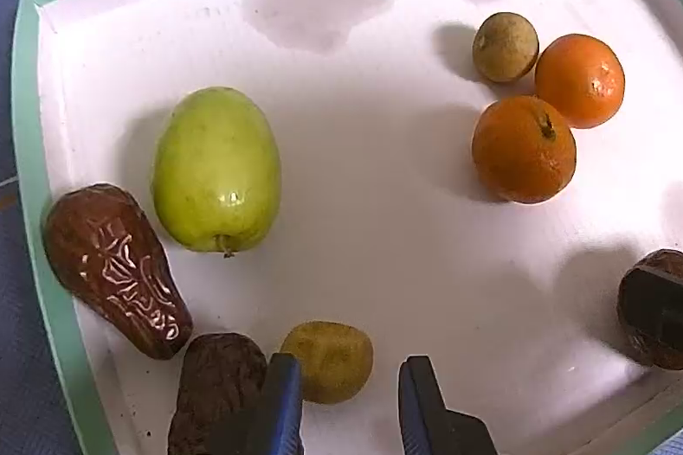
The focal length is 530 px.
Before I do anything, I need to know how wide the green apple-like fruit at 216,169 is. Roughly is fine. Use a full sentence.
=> The width of the green apple-like fruit at 216,169 is 3 centimeters.
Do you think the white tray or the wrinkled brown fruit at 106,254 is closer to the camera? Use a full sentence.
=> Comparing how far the white tray and the wrinkled brown fruit at 106,254 are from the camera, the nearer is the wrinkled brown fruit.
